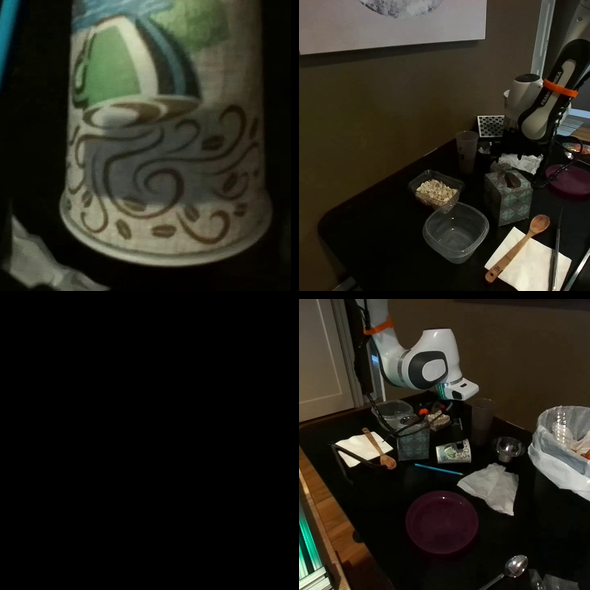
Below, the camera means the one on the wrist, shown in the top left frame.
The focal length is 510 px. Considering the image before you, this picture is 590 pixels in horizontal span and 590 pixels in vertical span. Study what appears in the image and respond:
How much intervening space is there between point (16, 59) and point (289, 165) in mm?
150

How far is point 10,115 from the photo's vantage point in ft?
0.793

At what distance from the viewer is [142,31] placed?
0.496ft

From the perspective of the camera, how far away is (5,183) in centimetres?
26.3

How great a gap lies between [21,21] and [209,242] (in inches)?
4.81

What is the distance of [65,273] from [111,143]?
0.144 meters

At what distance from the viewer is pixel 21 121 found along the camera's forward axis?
0.244 meters

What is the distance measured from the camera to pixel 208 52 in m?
0.154

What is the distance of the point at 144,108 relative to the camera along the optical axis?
0.157m

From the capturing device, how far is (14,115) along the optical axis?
0.792ft

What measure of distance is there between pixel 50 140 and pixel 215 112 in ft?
0.376

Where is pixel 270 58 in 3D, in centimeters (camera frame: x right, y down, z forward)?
(5.5, -3.9, 24.4)

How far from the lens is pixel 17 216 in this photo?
0.907ft

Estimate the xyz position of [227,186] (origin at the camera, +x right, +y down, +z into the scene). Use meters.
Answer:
(0.025, 0.013, 0.169)

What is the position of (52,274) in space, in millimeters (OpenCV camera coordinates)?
(-53, 73, 281)

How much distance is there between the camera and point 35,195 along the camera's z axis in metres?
0.270

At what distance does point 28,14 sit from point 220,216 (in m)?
0.118
